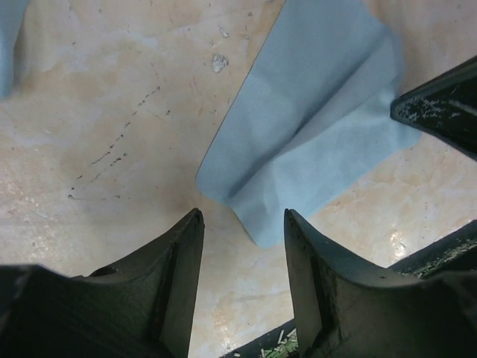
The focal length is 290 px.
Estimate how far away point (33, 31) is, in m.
0.122
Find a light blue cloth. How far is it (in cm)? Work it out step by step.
Pixel: (308, 126)
Edge pixels: (223, 203), (390, 31)
Span in pixels = √((390 - 223)² + (203 - 31)²) = 240 px
Real span ≈ 14.3 cm
Depth = focal length × real span / span in pixels = 290 × 14.3 / 240 = 17.3 cm
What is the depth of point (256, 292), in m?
0.179
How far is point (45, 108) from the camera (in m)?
0.128
